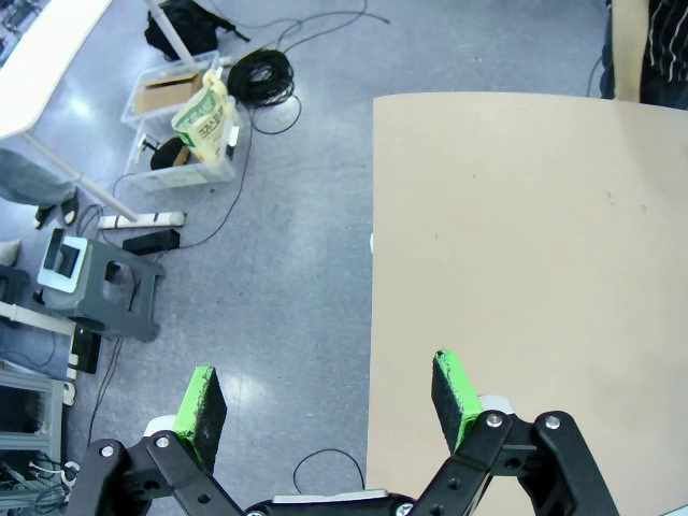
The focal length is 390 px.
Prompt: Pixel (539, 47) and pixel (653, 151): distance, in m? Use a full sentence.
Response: The direct distance between pixel (539, 47) and pixel (653, 151) works out to 1.537 meters.

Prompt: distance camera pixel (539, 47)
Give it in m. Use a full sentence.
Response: Along the camera's viewing axis, pixel (539, 47) is 1.561 meters out.

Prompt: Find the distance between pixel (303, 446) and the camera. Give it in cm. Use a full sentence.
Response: Relative to the camera, pixel (303, 446) sits at a depth of 130.1 centimeters.

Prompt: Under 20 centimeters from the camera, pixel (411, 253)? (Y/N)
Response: N

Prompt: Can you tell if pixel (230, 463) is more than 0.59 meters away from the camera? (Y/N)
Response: Y

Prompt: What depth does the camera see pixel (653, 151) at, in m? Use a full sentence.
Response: Pixel (653, 151) lies at roughly 0.430 meters from the camera.

